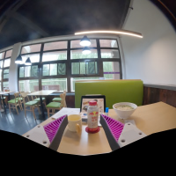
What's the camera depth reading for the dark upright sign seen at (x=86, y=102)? 0.76m, roughly.
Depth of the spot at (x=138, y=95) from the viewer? Roughly 1.18m.
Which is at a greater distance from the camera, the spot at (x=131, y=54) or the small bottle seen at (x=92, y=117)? The farther one is the spot at (x=131, y=54).
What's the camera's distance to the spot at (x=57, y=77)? Estimated at 3.07m.
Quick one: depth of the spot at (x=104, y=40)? Its depth is about 3.01m.
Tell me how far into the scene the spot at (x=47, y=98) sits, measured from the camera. About 2.83m from the camera.
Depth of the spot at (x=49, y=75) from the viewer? It's roughly 3.01m from the lens.
